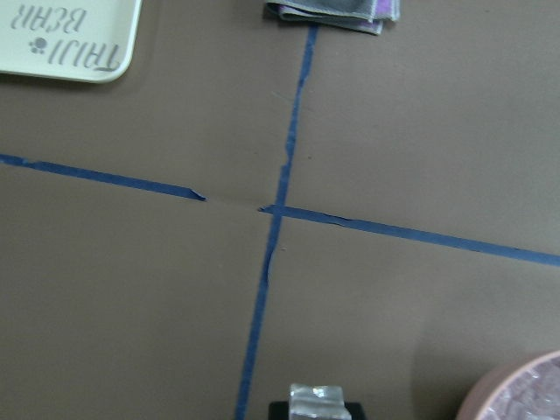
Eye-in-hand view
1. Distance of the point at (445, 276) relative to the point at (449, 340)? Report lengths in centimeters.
5.9 cm
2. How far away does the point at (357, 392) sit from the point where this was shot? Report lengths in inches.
14.7 in
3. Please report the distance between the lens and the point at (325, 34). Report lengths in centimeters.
42.4 cm
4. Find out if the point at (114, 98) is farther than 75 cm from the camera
no
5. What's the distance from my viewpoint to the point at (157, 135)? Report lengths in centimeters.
41.7 cm
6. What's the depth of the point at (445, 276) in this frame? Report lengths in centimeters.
38.4 cm
